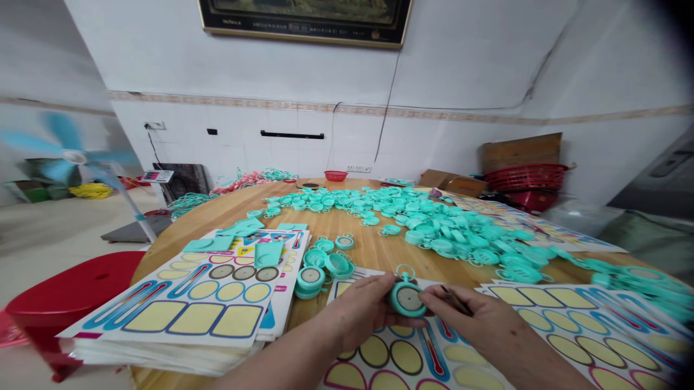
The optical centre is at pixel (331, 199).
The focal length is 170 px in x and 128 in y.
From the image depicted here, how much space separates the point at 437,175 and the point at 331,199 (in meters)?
1.328

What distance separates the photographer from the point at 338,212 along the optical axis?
2.053 ft

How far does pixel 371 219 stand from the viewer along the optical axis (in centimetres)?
56.4

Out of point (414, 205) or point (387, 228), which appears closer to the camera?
point (387, 228)

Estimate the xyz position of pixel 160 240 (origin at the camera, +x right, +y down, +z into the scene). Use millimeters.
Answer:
(-417, 132, 415)

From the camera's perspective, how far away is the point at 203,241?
36.3 cm

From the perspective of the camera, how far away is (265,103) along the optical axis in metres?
1.387

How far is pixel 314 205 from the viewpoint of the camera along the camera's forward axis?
25.39 inches

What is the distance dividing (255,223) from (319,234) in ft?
0.653

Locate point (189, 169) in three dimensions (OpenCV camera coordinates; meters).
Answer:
(-1.354, -0.376, 1.617)

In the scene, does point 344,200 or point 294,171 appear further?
point 294,171

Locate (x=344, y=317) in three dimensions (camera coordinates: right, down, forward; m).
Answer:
(0.013, 0.162, 0.176)

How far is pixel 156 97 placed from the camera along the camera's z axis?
129.1 cm

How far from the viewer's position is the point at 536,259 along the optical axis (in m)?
0.404

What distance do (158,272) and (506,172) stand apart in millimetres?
2255

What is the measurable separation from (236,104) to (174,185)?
3.962 feet

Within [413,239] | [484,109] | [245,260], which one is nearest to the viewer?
[245,260]

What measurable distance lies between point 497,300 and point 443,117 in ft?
6.188

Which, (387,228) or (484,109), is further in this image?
(484,109)

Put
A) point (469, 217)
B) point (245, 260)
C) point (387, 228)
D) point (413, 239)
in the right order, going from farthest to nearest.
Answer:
1. point (469, 217)
2. point (387, 228)
3. point (413, 239)
4. point (245, 260)

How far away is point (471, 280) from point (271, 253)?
410 mm

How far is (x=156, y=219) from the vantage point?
1.682 meters

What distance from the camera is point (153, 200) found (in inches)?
71.13
